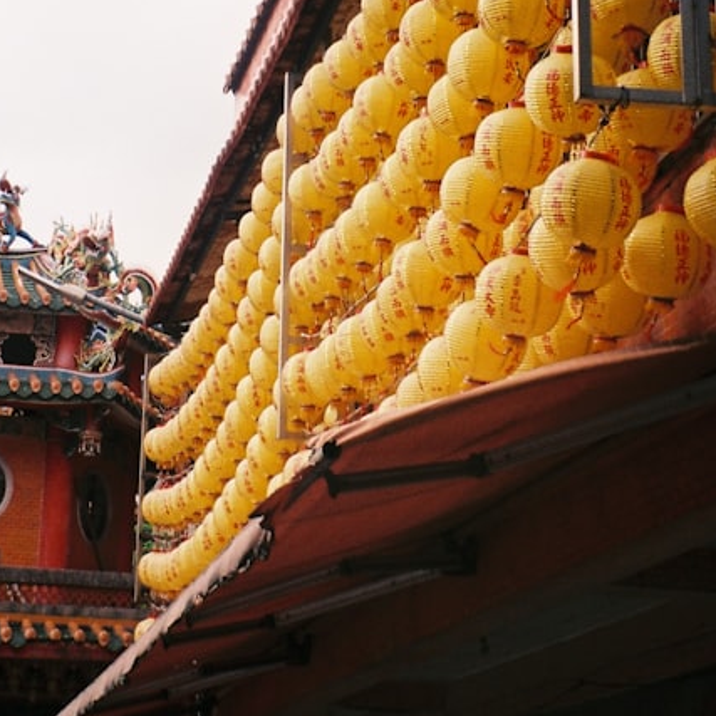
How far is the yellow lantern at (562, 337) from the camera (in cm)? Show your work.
Opposite edges: (529, 368), (583, 323)
Physical size ≈ 29.8 cm
Size in the image = sqrt((583 - 529)^2 + (368 - 323)^2) = 70 px
Focal length ≈ 1660 px
Depth = focal length * physical size / size in the image = 1660 * 29.8 / 70 = 706.7 cm
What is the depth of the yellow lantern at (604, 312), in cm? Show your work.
Opposite edges: (588, 333), (646, 299)
Physical size ≈ 26.6 cm
Size in the image = sqrt((646 - 588)^2 + (333 - 299)^2) = 67 px
Depth = focal length * physical size / size in the image = 1660 * 26.6 / 67 = 659.0 cm
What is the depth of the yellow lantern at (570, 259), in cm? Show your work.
Opposite edges: (527, 239), (618, 270)
Physical size ≈ 37.0 cm
Size in the image = sqrt((618 - 527)^2 + (270 - 239)^2) = 96 px
Depth = focal length * physical size / size in the image = 1660 * 37.0 / 96 = 639.8 cm
